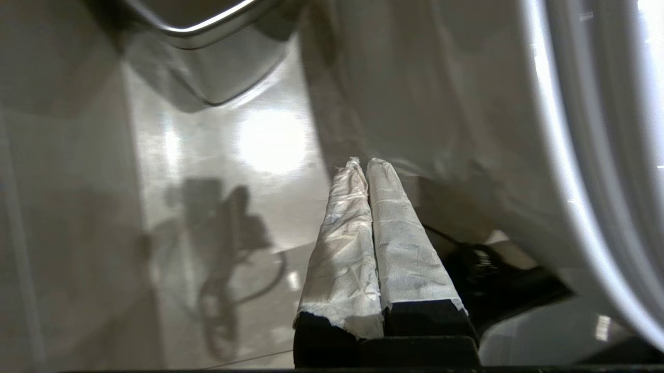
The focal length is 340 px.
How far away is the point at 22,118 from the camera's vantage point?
0.248 metres

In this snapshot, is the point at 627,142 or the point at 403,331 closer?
the point at 403,331

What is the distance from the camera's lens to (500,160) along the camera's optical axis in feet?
0.768

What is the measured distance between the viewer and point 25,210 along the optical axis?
237mm

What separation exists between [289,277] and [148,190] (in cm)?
25.8

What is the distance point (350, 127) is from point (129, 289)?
15.79 inches

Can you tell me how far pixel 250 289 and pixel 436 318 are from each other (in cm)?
52.1

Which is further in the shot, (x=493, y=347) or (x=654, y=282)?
(x=493, y=347)

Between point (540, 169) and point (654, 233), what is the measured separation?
60 mm

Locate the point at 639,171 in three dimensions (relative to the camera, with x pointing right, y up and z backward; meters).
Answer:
(0.147, 0.010, -0.159)

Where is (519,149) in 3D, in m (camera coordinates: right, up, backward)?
(0.118, 0.026, -0.210)

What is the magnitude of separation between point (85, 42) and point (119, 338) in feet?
1.073

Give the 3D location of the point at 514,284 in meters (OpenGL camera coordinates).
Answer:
(0.241, -0.123, -0.442)

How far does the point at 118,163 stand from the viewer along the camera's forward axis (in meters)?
0.415

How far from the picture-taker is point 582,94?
6.47 inches

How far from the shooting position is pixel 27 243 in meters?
0.235

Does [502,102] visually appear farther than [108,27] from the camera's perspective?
No

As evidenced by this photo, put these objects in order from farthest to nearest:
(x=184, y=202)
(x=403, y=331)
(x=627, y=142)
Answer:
(x=184, y=202) → (x=627, y=142) → (x=403, y=331)

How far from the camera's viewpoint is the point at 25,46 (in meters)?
0.265

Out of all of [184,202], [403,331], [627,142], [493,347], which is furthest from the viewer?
[184,202]

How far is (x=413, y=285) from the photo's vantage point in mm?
78

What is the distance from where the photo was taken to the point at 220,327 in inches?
21.20

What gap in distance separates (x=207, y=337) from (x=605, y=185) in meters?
0.548
